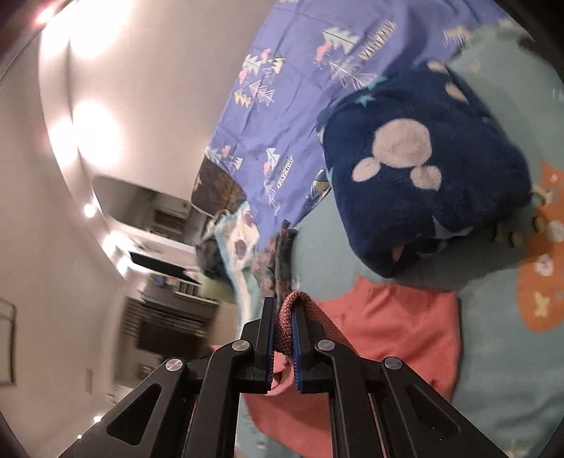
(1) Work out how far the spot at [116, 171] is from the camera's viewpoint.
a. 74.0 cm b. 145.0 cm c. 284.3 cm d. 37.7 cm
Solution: b
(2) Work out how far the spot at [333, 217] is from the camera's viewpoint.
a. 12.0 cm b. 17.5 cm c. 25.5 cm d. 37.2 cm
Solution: d
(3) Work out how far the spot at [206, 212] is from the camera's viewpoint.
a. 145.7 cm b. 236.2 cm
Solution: a
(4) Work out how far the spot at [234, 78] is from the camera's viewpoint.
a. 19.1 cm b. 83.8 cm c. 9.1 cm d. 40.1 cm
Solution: b
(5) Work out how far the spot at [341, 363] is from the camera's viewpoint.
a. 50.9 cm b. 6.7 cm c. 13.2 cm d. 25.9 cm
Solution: b
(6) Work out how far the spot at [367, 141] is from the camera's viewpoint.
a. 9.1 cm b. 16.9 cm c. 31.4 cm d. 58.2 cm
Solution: b
